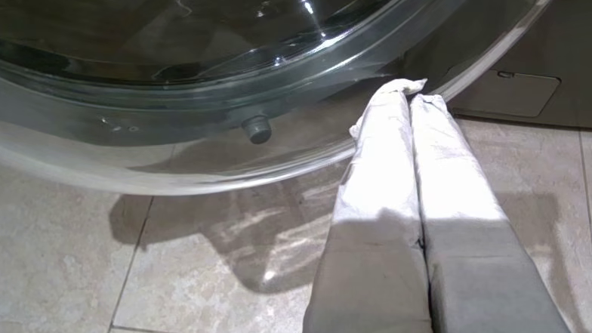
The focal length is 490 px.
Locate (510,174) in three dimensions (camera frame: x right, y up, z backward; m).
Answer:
(0.352, -0.014, -0.761)

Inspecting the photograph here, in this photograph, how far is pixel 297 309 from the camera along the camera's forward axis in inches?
27.96

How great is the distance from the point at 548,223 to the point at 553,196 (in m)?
0.05

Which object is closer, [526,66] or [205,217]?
[526,66]

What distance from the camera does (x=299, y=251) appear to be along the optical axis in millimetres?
748

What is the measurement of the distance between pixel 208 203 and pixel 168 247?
0.09 meters

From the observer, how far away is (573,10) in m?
0.54

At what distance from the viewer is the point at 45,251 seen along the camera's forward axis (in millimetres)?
792

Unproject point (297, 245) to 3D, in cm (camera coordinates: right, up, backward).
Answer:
(0.6, -11.9, -75.2)

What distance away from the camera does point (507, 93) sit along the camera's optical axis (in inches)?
27.94

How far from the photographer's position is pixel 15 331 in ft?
2.45

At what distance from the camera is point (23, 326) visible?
75.0 centimetres

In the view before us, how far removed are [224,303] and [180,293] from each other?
0.07m

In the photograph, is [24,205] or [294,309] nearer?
[294,309]

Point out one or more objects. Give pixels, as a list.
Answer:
- open door [181, 6]

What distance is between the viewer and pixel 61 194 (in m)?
0.83

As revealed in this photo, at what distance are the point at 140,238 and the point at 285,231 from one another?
220 mm
